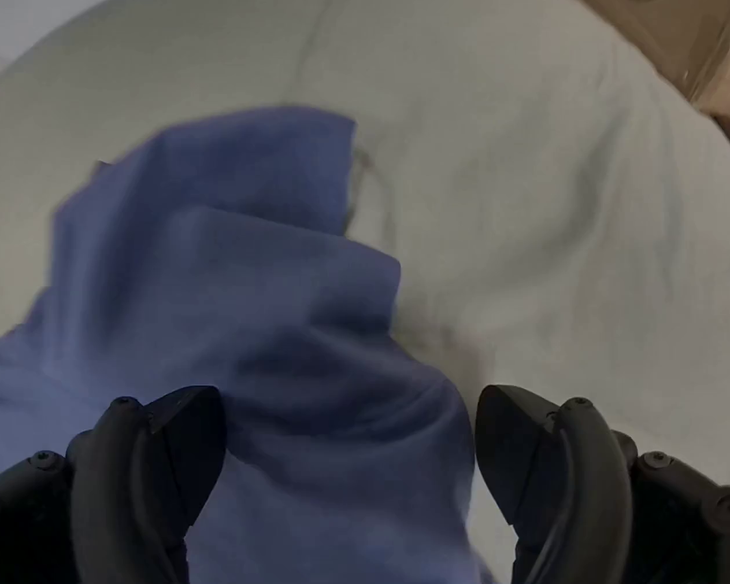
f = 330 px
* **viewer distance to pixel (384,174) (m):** 0.145
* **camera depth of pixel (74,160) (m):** 0.162
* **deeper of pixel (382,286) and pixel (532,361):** pixel (382,286)
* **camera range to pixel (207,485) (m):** 0.114
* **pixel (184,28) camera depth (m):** 0.214
